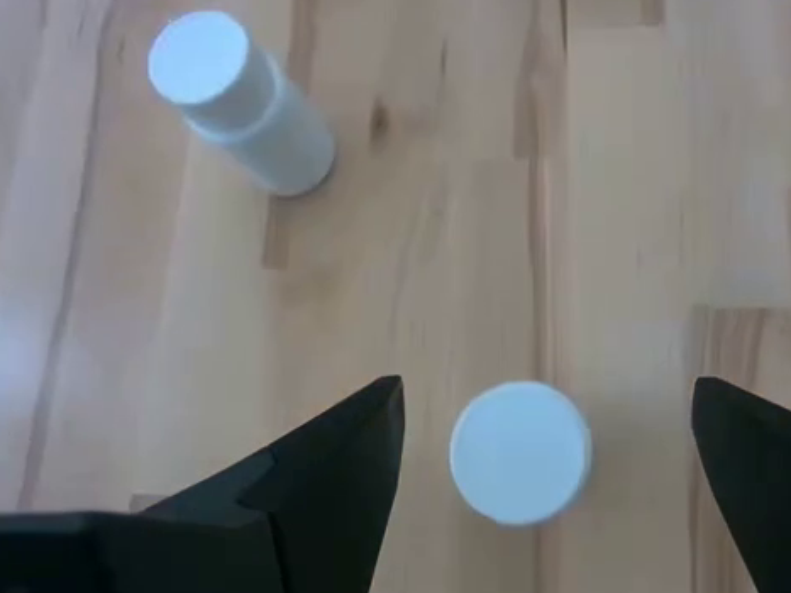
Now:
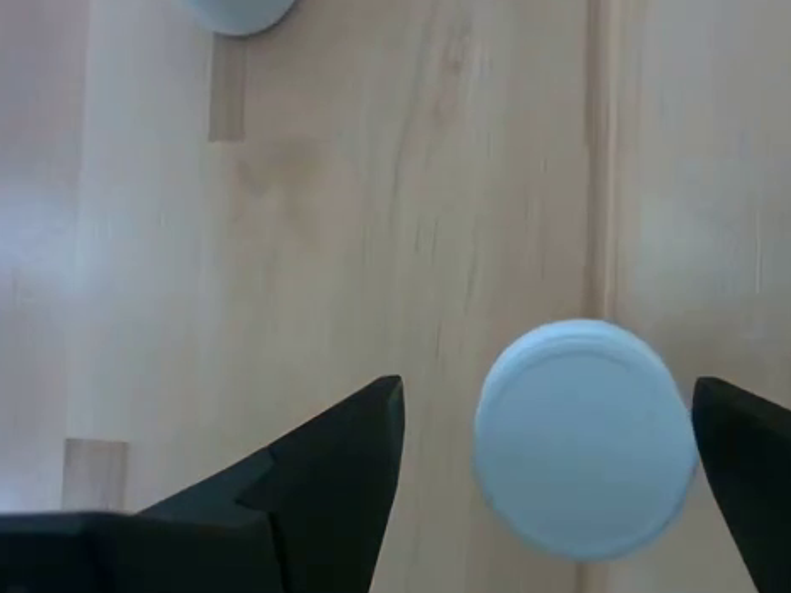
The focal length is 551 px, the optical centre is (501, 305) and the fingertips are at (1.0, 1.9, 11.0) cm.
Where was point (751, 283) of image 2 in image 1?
[650, 358]
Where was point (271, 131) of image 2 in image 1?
[307, 260]
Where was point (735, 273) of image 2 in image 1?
[639, 351]
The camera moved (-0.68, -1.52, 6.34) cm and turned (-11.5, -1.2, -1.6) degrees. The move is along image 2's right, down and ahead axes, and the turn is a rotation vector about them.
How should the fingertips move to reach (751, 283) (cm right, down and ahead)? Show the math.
Same point in image 1: (650, 358)
Lens distortion: small
Corrected for the turn = (650, 358) rotated by (11.5, 1.2, 1.6) degrees = (663, 251)
Disparity in x = 663 - 751 = -88 px
Pixels from centre = 663 - 501 = 162 px
Depth = (focal length · move right - pixels from centre · move ahead) / disparity = (551 · (-0.68) - 162 · 6.34) / (-88) = (-374.68 - 1027.08) / (-88) = -1401.76 / (-88) = 15.9 cm
Right of the camera = (x - centre x) · depth / focal length = (751 - 501) · 15.9 / 551 = 7.2 cm
Down from the camera = (y - centre y) · depth / focal length = (283 - 305) · 15.9 / 551 = -0.6 cm
Offset = (right, down, depth) - fingertips = (7.2, -0.6, 15.9) - (1.0, 1.9, 11.0) = (6.2, -2.5, 4.9) cm
Is that point where the fingertips would close? no
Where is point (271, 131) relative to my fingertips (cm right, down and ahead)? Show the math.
Same point in image 1: (307, 260)
Lens distortion: small
Corrected for the turn = (307, 260) rotated by (11.5, 1.2, 1.6) degrees = (316, 140)
Disparity in x = 316 - 271 = 45 px
Pixels from centre = 316 - 501 = -185 px
Depth = (focal length · move right - pixels from centre · move ahead) / disparity = (551 · (-0.68) - (-185) · 6.34) / 45 = (-374.68 - (-1172.9)) / 45 = 798.22 / 45 = 17.7 cm
Right of the camera = (x - centre x) · depth / focal length = (271 - 501) · 17.7 / 551 = -7.4 cm
Down from the camera = (y - centre y) · depth / focal length = (131 - 305) · 17.7 / 551 = -5.6 cm
Offset = (right, down, depth) - fingertips = (-7.4, -5.6, 17.7) - (1.0, 1.9, 11.0) = (-8.4, -7.5, 6.7) cm
Is that point where the fingertips would close? no
